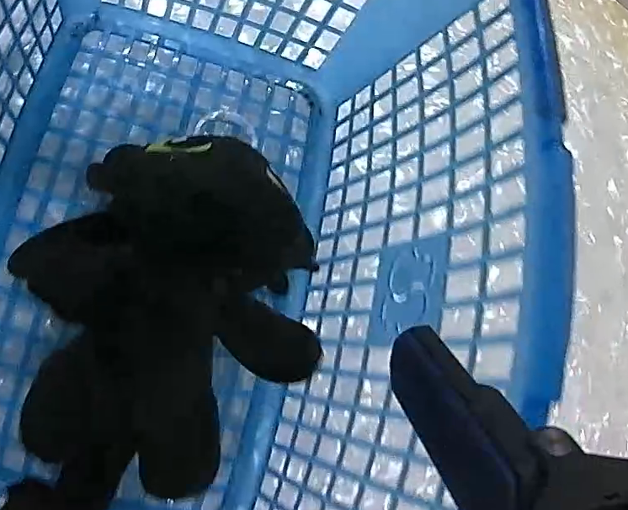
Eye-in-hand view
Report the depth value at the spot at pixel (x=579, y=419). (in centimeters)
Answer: 30.2
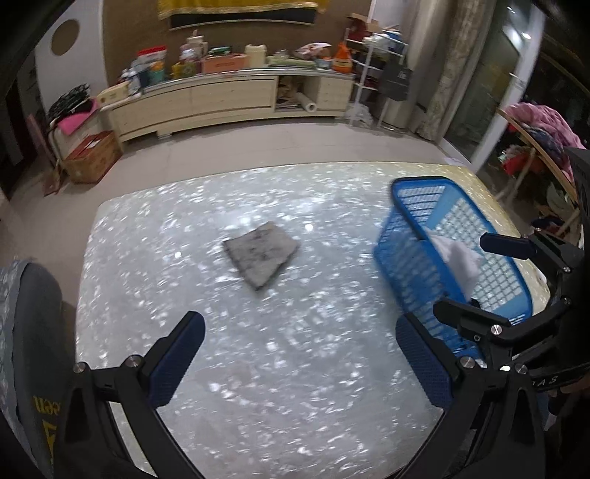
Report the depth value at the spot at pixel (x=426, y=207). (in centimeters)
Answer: 33.6
